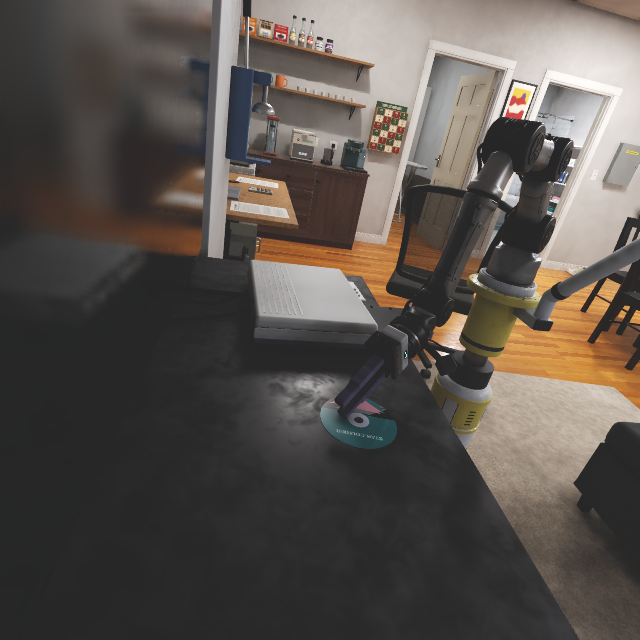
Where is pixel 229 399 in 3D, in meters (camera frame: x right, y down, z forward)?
(-0.137, 0.120, 0.596)

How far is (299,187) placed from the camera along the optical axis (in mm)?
3915

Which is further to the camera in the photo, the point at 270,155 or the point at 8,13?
the point at 270,155

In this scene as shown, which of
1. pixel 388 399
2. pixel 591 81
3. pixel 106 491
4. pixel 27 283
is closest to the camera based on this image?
pixel 27 283

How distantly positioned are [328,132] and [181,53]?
393.6 cm

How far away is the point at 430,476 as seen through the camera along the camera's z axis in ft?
1.738

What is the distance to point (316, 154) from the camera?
4.230 m

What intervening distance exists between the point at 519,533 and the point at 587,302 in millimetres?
3154

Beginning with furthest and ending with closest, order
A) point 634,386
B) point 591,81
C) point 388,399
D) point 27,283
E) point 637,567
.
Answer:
point 591,81
point 634,386
point 637,567
point 388,399
point 27,283

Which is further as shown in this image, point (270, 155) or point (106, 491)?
point (270, 155)

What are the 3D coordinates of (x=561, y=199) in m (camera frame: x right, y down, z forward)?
(2.993, -1.493, 4.877)

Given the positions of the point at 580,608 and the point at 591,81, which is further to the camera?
the point at 591,81

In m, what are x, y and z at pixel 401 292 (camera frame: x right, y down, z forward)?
(0.430, -0.145, 2.077)

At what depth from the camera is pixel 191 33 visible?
61.4 centimetres

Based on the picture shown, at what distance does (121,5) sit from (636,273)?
350.3 cm

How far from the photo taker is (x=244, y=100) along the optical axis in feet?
4.288

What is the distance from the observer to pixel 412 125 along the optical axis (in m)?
4.202

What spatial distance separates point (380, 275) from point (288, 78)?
215.5 centimetres

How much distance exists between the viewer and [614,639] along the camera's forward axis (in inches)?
44.20

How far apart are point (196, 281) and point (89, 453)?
2.135 feet

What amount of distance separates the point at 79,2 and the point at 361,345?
0.644 m

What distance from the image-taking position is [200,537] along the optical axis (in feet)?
1.311

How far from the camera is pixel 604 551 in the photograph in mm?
1384
